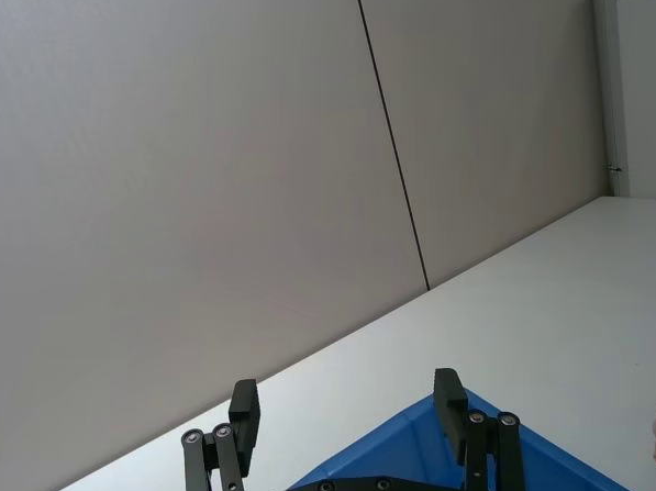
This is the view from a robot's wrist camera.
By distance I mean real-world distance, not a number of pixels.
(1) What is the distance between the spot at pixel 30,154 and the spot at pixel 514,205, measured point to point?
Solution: 0.663 m
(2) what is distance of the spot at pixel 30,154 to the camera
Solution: 0.400 m
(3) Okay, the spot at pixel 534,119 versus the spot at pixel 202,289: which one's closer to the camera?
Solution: The spot at pixel 202,289
